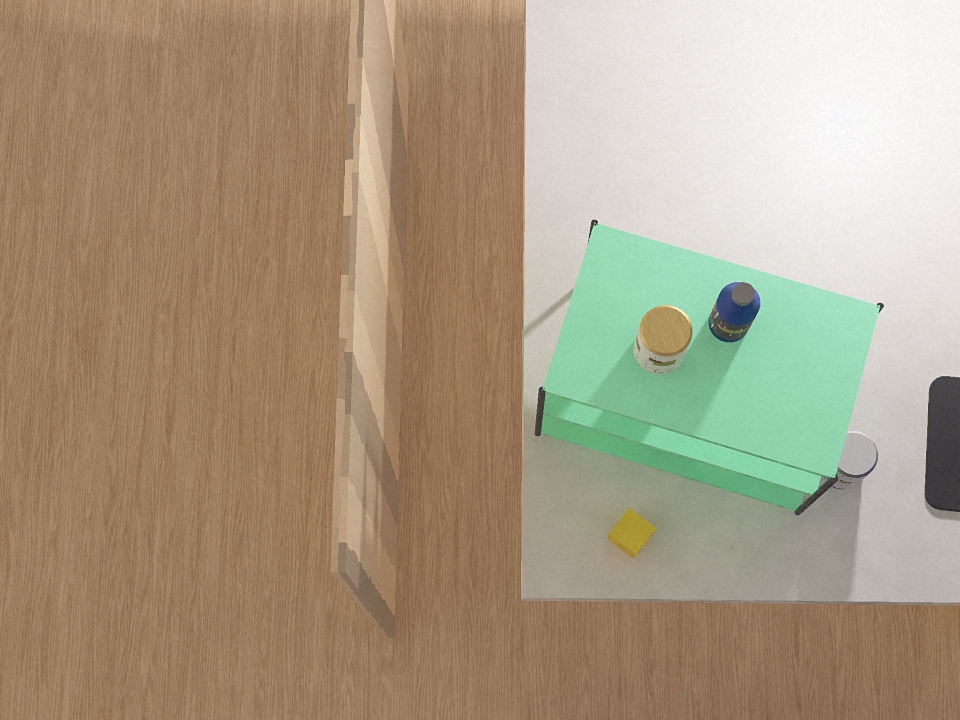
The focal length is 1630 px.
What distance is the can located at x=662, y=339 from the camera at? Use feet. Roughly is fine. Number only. 7
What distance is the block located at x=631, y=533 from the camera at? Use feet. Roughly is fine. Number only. 8
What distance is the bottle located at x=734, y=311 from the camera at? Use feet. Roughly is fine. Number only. 7
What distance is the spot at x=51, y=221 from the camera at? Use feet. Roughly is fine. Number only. 11
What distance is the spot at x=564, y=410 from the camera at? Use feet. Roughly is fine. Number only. 8
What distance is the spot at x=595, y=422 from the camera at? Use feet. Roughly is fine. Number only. 8
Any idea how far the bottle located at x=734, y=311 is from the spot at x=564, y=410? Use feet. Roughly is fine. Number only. 1
